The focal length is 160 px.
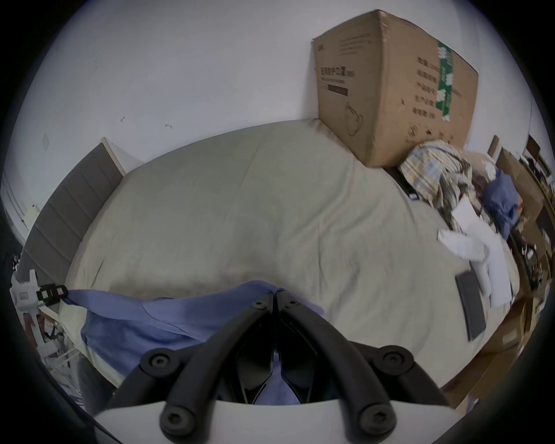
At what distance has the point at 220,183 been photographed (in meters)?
0.466

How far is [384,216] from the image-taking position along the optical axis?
0.315 m

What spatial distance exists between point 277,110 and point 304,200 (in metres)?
0.733

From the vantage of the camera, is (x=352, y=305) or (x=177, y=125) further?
(x=177, y=125)

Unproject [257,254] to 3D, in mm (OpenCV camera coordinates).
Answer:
(-37, 58, 295)

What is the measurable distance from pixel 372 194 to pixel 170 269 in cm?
49.6

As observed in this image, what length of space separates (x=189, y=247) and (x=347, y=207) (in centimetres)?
35.9

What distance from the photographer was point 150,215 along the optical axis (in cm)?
42.2

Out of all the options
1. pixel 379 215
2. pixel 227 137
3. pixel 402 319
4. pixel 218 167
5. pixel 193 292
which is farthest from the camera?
pixel 227 137

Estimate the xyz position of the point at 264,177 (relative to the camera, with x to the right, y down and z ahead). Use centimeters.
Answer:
(-3.7, -12.8, 45.4)

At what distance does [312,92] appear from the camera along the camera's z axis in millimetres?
724

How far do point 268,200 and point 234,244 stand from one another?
0.136 m

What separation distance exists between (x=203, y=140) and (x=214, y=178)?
1.784 feet

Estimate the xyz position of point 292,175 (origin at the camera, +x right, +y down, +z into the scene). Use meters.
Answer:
(0.042, -0.133, 0.448)

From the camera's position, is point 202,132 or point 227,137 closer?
point 227,137

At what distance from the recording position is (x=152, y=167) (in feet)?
2.363

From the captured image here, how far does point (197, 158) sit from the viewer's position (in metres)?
0.632

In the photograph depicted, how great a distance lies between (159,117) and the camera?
70.9 cm

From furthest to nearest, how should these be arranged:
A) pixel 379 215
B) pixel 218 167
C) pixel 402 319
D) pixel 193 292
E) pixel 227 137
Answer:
pixel 227 137 > pixel 218 167 > pixel 379 215 > pixel 193 292 > pixel 402 319

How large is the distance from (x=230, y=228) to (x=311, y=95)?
0.885 meters

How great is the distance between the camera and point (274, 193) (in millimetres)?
401

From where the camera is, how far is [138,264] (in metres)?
0.304
